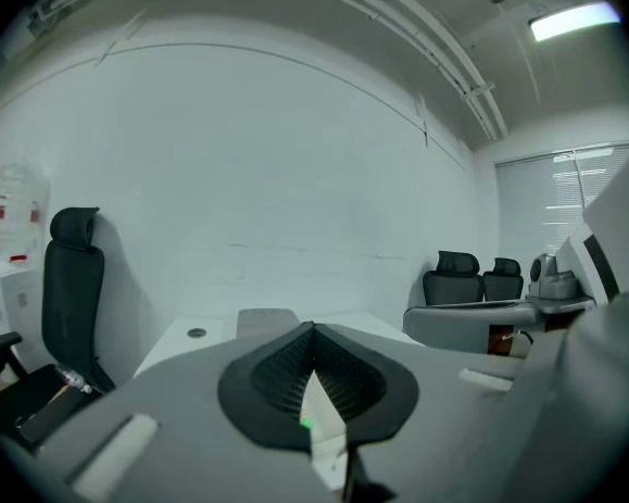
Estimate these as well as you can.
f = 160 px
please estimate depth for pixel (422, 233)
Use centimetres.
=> 103.7 cm
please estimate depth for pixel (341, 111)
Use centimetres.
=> 73.7 cm
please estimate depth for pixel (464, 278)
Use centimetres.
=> 90.4 cm
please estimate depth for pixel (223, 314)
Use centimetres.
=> 60.4 cm
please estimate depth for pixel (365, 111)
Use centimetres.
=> 79.9 cm
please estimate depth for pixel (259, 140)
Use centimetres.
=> 59.9 cm
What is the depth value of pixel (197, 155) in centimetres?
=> 51.0 cm
